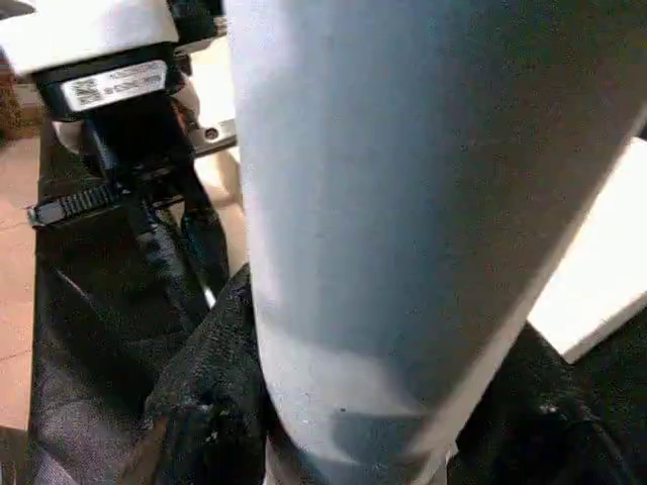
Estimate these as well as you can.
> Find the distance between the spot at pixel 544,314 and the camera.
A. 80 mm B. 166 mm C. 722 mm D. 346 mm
B.
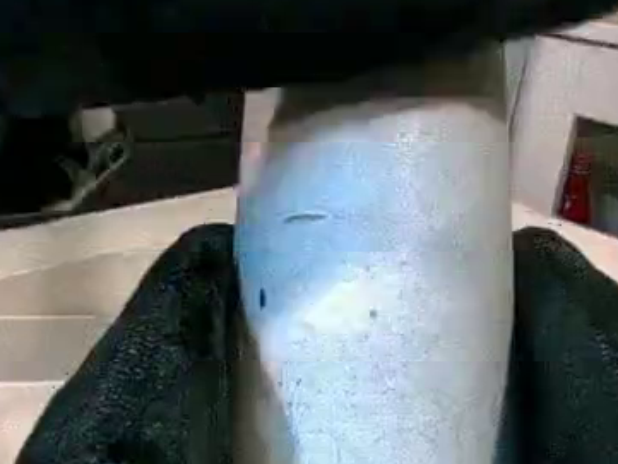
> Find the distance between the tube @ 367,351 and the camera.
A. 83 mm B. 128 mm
A.
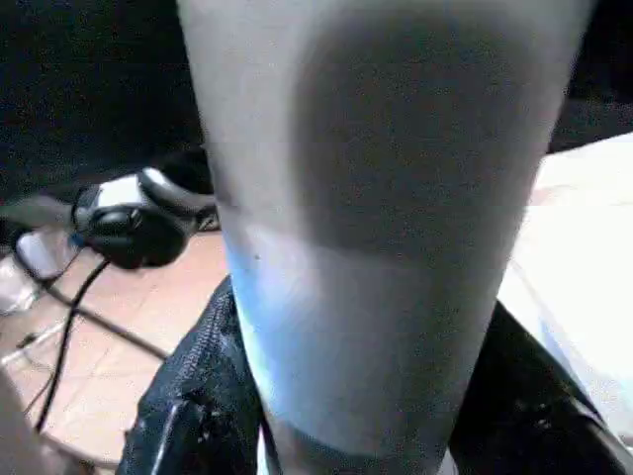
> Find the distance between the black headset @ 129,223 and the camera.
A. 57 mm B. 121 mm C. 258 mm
C.
